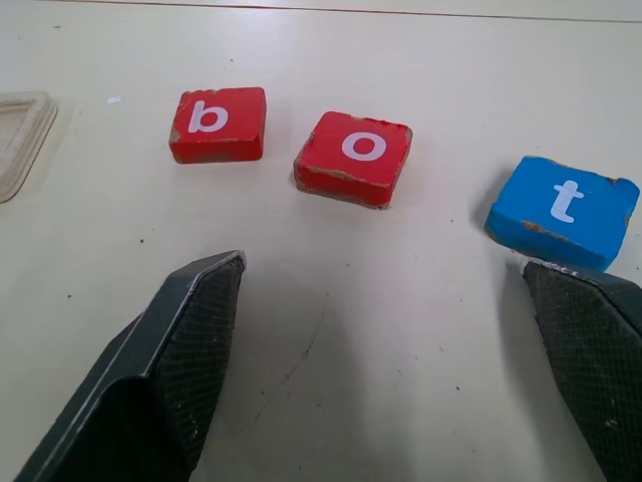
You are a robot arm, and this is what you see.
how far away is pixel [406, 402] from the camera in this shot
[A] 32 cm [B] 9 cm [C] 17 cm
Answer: B
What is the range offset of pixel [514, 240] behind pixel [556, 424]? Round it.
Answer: 2 cm
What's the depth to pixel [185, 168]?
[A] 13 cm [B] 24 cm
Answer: A
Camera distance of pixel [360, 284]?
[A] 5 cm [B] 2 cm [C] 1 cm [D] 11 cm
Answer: D
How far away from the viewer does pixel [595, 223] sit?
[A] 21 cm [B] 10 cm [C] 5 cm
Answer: B
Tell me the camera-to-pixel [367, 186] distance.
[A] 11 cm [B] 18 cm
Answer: A
